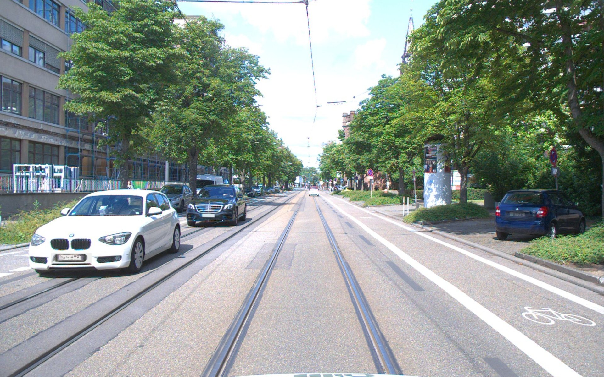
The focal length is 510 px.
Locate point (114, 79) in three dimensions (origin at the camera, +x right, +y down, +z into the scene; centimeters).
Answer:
(-954, -500, 2513)

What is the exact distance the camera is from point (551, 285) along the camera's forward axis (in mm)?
8391

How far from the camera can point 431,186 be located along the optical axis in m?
29.1

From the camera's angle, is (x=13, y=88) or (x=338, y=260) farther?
(x=13, y=88)

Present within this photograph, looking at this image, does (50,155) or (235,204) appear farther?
(50,155)

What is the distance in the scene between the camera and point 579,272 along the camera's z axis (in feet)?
29.9

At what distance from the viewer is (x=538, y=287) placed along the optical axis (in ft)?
26.4

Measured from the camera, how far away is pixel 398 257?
11337 mm

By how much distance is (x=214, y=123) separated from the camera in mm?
37213

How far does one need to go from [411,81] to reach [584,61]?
12.9 meters

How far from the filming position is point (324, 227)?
63.1 feet

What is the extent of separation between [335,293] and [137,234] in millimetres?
3799

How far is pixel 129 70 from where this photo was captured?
2220 cm

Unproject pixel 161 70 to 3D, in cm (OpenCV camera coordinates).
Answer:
(-729, -549, 2538)

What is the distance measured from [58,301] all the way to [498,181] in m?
30.4

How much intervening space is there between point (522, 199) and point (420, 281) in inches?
369

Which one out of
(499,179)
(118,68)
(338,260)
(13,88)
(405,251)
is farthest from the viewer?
(13,88)

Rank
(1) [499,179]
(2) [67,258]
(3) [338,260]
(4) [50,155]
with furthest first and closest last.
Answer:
(4) [50,155] → (1) [499,179] → (3) [338,260] → (2) [67,258]

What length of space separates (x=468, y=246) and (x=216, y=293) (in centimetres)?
883

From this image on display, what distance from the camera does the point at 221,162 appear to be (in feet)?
178

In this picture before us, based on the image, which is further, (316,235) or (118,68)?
(118,68)

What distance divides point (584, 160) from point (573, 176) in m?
3.23

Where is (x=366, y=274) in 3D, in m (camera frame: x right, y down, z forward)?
(1.03, 1.48, 8.88)
